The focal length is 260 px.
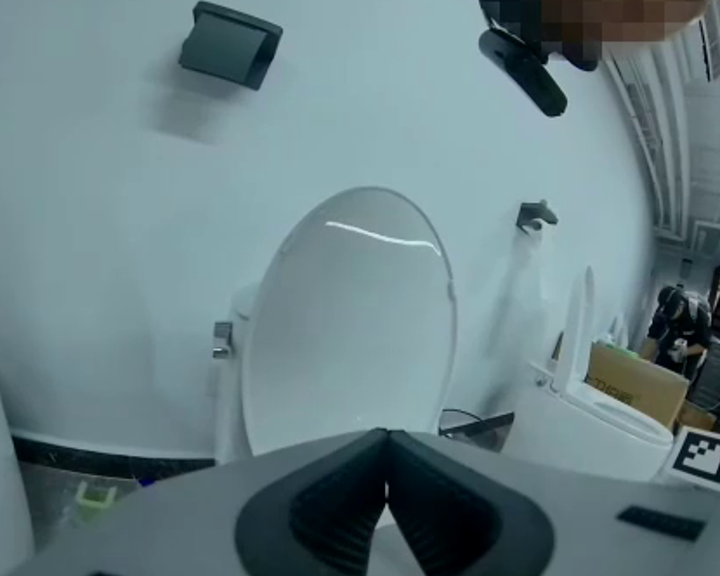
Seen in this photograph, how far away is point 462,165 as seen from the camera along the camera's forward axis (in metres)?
0.74

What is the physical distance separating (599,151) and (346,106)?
1.72m

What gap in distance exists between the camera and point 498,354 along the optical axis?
3.555 feet

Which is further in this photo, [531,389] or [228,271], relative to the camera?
[531,389]

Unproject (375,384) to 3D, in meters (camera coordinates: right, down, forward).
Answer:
(0.023, 0.151, 0.392)

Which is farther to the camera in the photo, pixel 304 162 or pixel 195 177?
pixel 304 162

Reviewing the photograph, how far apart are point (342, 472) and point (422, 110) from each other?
815mm

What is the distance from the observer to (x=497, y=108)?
29.56 inches

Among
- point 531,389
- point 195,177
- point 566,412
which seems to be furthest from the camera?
point 531,389

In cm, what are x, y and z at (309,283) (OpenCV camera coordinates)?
(-6.5, -0.6, 33.5)

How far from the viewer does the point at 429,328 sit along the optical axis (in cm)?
43.4

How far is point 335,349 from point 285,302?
0.10 meters

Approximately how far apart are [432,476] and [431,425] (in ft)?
1.41

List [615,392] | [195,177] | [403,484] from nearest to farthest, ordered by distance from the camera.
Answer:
[403,484] → [195,177] → [615,392]

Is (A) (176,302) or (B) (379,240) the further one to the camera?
(A) (176,302)

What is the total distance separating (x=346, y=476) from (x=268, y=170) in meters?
0.58

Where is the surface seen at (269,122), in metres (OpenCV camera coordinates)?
(-0.195, -0.354, 0.503)

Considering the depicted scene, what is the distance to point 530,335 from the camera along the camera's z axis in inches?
46.57

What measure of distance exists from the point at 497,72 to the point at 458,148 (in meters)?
0.39

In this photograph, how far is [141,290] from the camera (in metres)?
0.47

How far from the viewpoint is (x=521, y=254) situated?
0.98 meters

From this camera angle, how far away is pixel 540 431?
0.83 metres

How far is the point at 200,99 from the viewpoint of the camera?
432 millimetres
